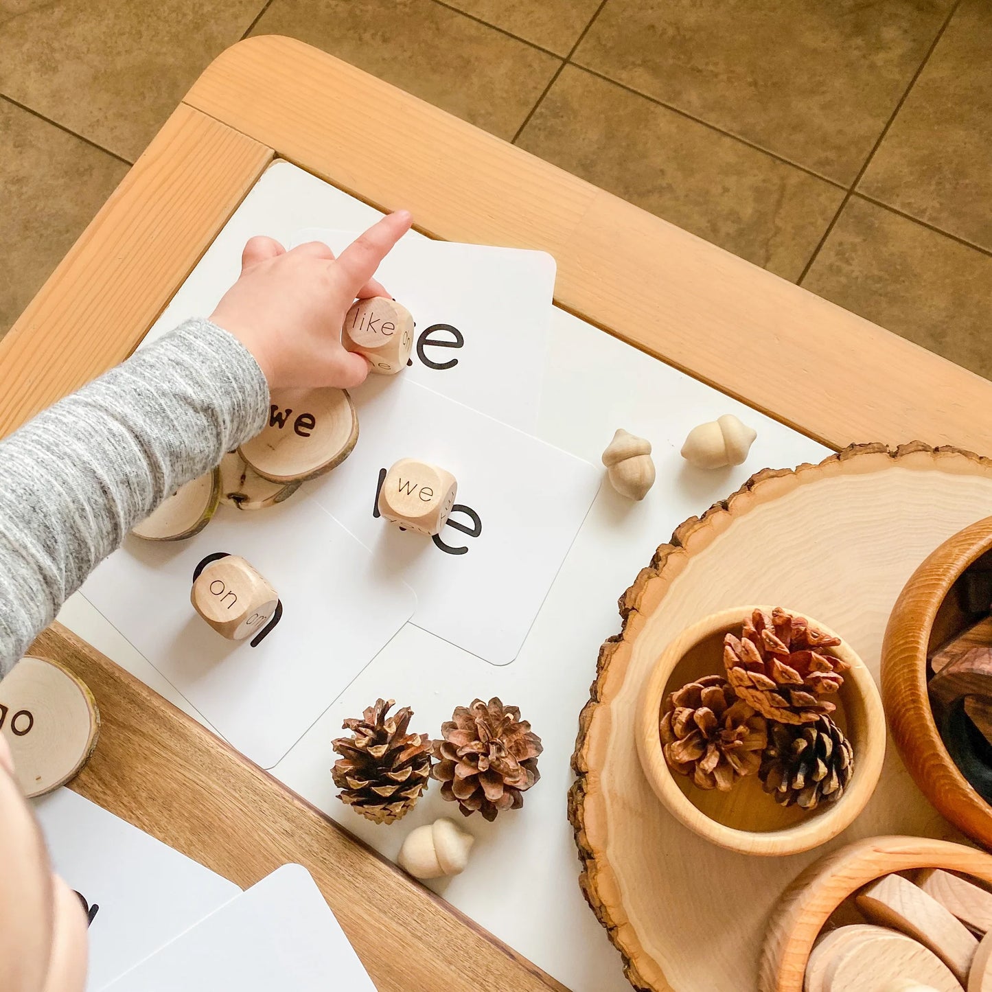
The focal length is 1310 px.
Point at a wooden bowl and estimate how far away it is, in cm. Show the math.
Position in the image: (748, 797)
Edges: (643, 689), (861, 809)
Span in pixels = √((861 - 643)² + (809 - 689)²) = 249 px
Actual span ≈ 8.6 cm
Depth = focal length · actual span / span in pixels = 1310 · 8.6 / 249 = 45.2 cm
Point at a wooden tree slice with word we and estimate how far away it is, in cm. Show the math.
Position in the image: (303, 434)
Edges: (250, 466), (353, 404)
Span in pixels = √((353 - 250)² + (466 - 404)²) = 120 px
Actual span ≈ 4.9 cm
Depth = focal length · actual span / span in pixels = 1310 · 4.9 / 120 = 53.5 cm
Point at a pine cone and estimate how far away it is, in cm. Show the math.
Position in the image: (382, 764)
Edges: (378, 822), (385, 699)
Span in pixels = √((385 - 378)² + (822 - 699)²) = 123 px
Actual span ≈ 4.7 cm
Depth = focal length · actual span / span in pixels = 1310 · 4.7 / 123 = 50.1 cm
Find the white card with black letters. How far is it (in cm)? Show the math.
Position in the image: (294, 647)
Edges: (82, 593), (404, 623)
Span in pixels = √((404 - 82)² + (623 - 593)²) = 323 px
Actual span ≈ 13.1 cm
Depth = focal length · actual span / span in pixels = 1310 · 13.1 / 323 = 53.1 cm
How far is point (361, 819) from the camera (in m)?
0.515
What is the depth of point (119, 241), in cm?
56.9
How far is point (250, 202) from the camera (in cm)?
58.0
